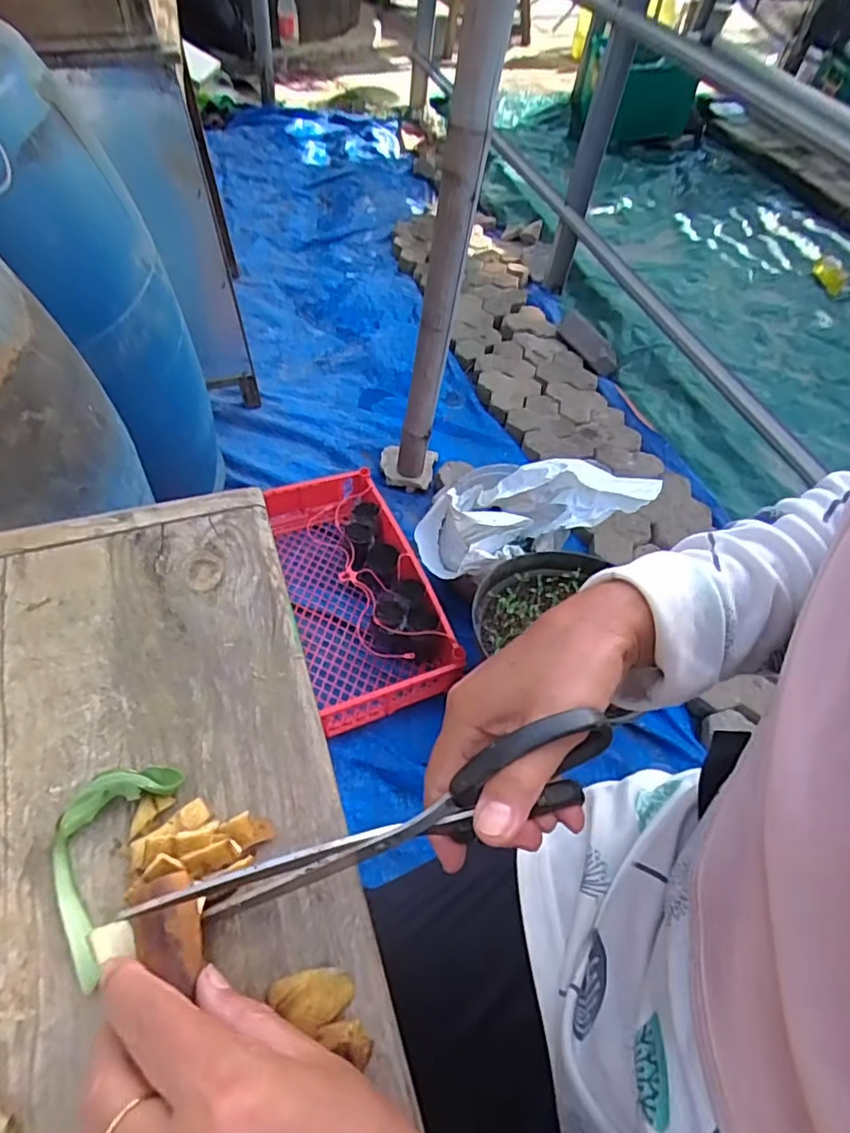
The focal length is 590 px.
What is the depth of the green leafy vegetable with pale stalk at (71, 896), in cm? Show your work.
Edges: (177, 770), (82, 992)
True size ≈ 10.4 cm
Apparent size = √((177 − 82)² + (992 − 770)²) = 241 px
Depth = focal length × true size ÷ apparent size = 590 × 10.4 ÷ 241 = 25.5 cm
